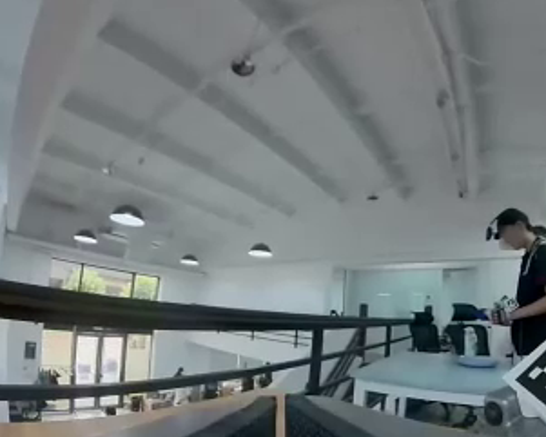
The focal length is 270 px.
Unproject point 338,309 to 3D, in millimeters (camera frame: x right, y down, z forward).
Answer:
(1520, 2092, 5992)

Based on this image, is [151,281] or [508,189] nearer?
[508,189]

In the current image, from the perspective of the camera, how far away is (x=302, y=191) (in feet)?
21.516

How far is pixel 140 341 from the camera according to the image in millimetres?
7849

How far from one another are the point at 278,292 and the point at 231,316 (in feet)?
20.438

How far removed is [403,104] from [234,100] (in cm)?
236.5

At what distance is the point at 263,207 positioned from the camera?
7333mm

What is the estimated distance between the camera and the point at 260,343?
735.4cm

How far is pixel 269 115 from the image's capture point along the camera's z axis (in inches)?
165.73

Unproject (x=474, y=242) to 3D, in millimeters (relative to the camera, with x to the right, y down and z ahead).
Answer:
(3998, 368, 4680)

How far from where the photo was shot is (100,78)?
3383 mm

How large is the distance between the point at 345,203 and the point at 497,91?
14.011 feet

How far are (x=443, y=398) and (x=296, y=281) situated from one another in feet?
19.712

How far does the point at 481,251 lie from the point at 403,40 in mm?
4195

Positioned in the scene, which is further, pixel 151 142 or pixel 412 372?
pixel 151 142

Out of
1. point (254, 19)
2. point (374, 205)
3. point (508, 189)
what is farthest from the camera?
point (374, 205)

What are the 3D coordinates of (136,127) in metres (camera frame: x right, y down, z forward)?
(-2.332, -1.608, 4.454)

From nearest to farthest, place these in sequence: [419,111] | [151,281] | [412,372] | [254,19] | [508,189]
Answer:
[412,372], [254,19], [419,111], [508,189], [151,281]

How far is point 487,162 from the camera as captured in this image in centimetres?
401.2

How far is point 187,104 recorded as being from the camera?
3973 mm

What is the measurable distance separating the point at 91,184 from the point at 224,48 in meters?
4.765

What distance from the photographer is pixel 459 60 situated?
229.6cm
